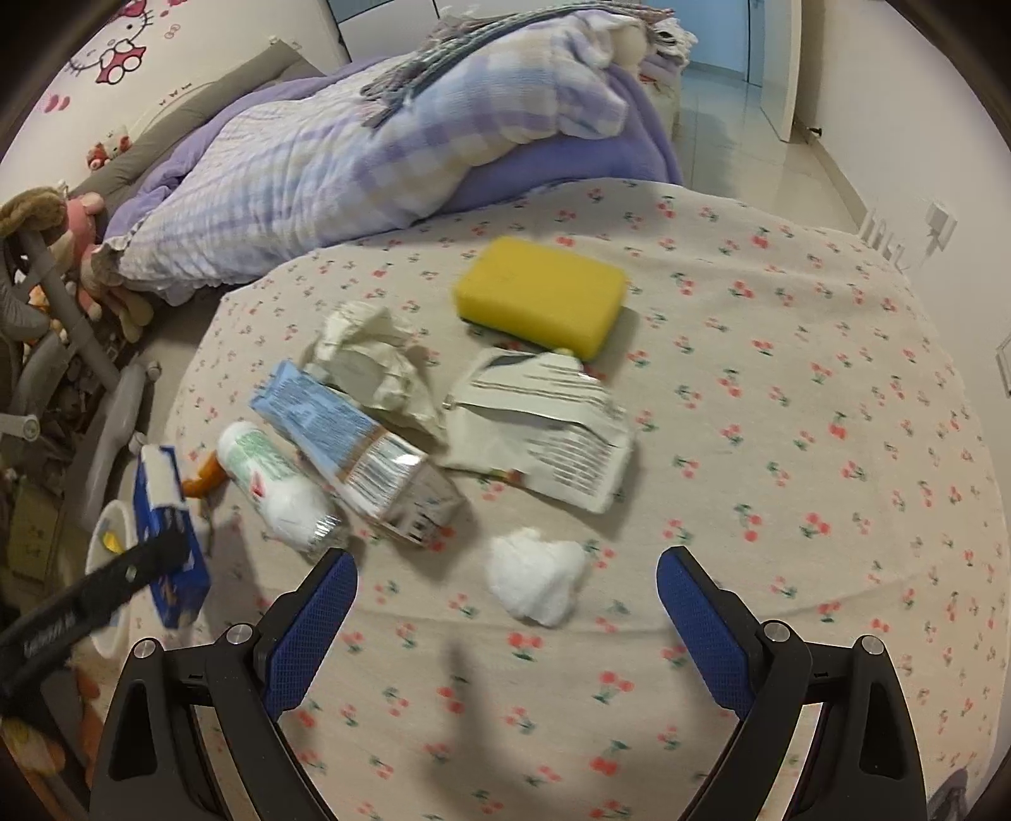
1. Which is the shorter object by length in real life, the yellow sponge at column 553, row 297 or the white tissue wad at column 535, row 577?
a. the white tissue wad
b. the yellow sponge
a
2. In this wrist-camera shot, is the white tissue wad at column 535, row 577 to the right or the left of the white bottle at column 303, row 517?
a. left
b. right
b
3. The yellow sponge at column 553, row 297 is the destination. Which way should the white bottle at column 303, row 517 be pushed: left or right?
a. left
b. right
b
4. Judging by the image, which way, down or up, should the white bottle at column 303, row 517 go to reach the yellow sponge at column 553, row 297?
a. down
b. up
b
